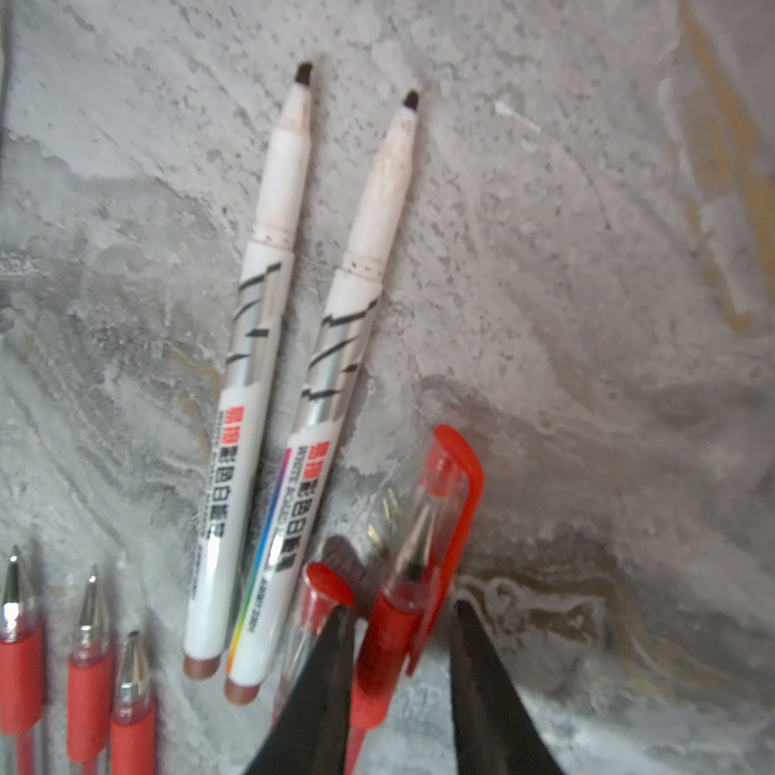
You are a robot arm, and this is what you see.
Left or right: which way must the jaws travel to line up with the red pen located at (18, 641)? Answer: Left
What's the approach distance from the fingertips to the red pen located at (18, 641)? Give it in millimetres. Answer: 16 mm
What vertical jog, in the end effector's frame, puts the fingertips in line with the red pen located at (18, 641)? Give it in millimetres. Answer: Down 29 mm
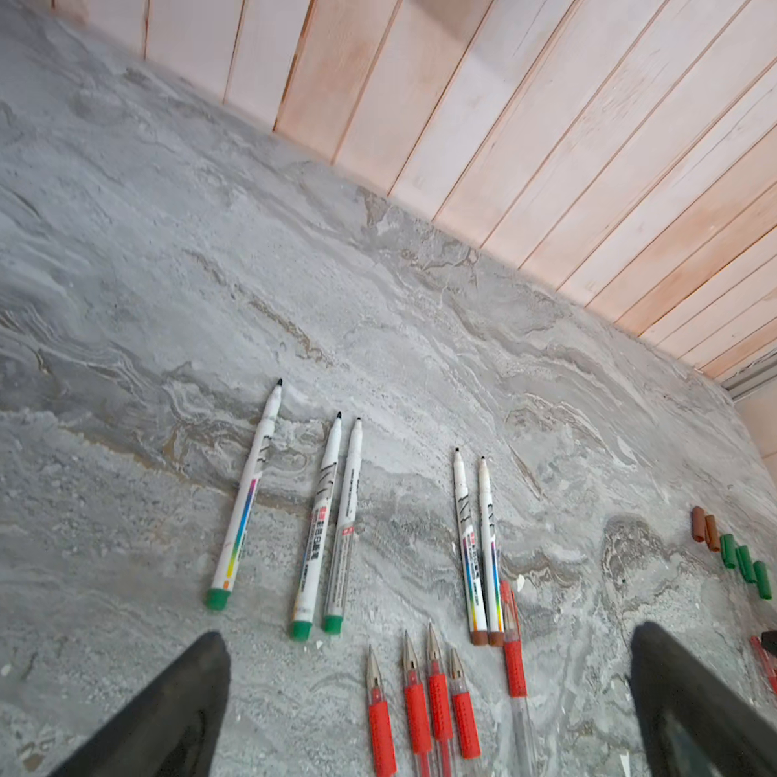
What's the approach distance from the fingertips to the slanted red pen located at (413, 689)? Give it in millimetres. Answer: 84 mm
What vertical jog, in the end effector's frame, puts the fingertips in line with the slanted red pen located at (413, 689)? Give it in millimetres. Answer: Down 154 mm
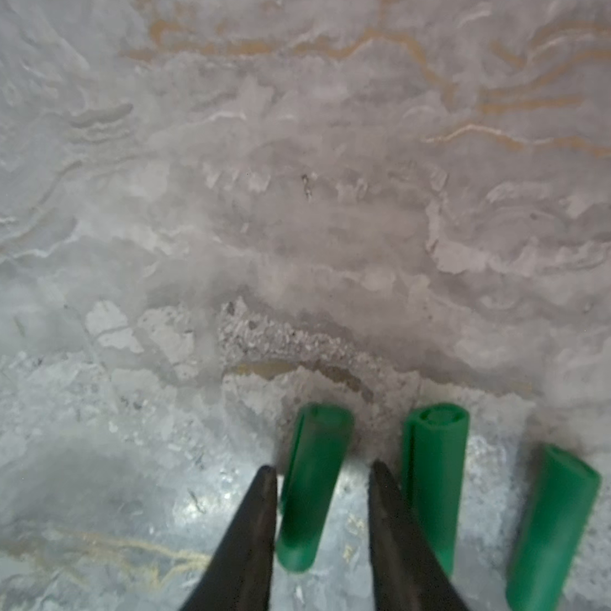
What vertical jog, in the end effector's frame, puts the fingertips in line with the green cap located at (322, 427)? Give it in millimetres. Answer: Up 17 mm
